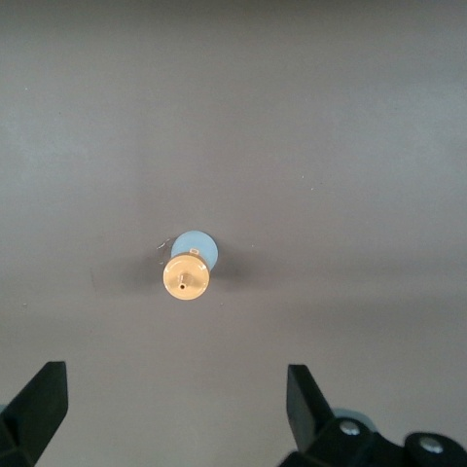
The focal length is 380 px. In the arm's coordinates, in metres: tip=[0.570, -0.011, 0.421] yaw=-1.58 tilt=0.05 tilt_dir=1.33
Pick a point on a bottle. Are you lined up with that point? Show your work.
Bottle: pixel (188, 269)
Spot straight below the gripper: (204, 262)
Gap right in the picture ~ -0.019 m
Gap up in the picture ~ -0.006 m
Picture right, in the arm's axes = (cos(yaw), sin(yaw)) = (cos(-1.58), sin(-1.58)) = (-0.009, -1.000)
Picture up, in the arm's axes = (-sin(yaw), cos(yaw)) = (1.000, -0.009)
Move = gap right * picture right + gap up * picture up = -0.019 * (-0.009, -1.000) + (-0.006) * (1.000, -0.009) = (-0.006, 0.019) m
Target = tip + move = (0.570, -0.011) + (-0.006, 0.019) = (0.564, 0.008) m
Distance to move = sqrt((-0.006)**2 + 0.019**2) = 0.01992 m
Lined up (within 0.02 m)? 0.01992 < 0.02, so yes
